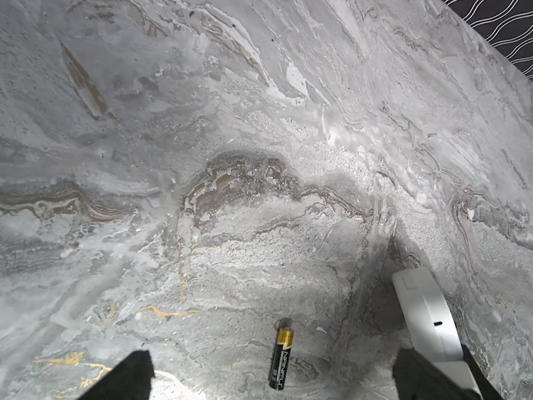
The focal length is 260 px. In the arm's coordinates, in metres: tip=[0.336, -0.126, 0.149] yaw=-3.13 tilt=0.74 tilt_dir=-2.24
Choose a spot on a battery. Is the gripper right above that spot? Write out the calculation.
Battery: at (282, 354)
Spot straight below the gripper: (193, 299)
Gap right in the image: about 0.078 m
Gap up in the image: about -0.053 m
Image right, in the arm's axes = (cos(yaw), sin(yaw)) = (cos(-3.13), sin(-3.13)) = (-1.000, -0.012)
Image up, in the arm's axes = (-sin(yaw), cos(yaw)) = (0.012, -1.000)
Move = gap right * image right + gap up * image up = 0.078 * (-1.000, -0.012) + (-0.053) * (0.012, -1.000) = (-0.079, 0.052) m
Goal = tip + move = (0.336, -0.126) + (-0.079, 0.052) = (0.257, -0.074) m
Length of the move = sqrt((-0.079)^2 + 0.052^2) = 0.095 m
Lined up (within 0.02 m)? 0.095 >= 0.02, so no
